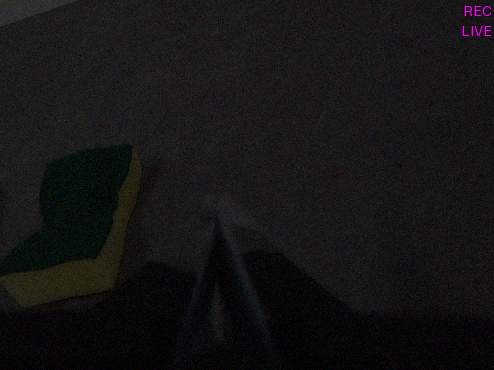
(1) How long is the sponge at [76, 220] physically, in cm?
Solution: 11.0 centimetres
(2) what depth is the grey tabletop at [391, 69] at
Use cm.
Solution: 36.0 centimetres
